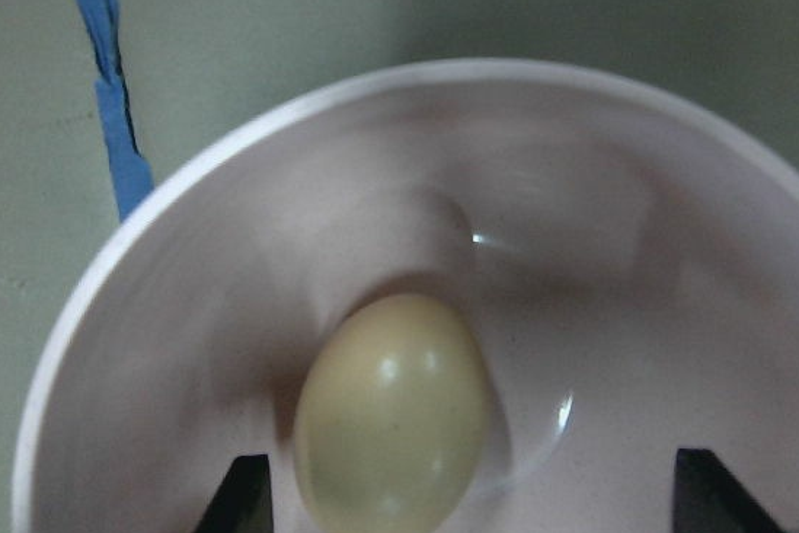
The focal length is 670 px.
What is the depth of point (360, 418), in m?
0.15
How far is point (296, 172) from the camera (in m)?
0.12
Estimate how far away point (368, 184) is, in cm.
14.1
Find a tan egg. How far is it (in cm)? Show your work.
Position in the image: (390, 417)
Edges: (300, 398), (482, 450)
Apparent size = √((482 - 300)² + (450 - 398)²) = 189 px
Real size ≈ 4.3 cm
Depth = focal length · real size / apparent size = 670 · 4.3 / 189 = 15.2 cm
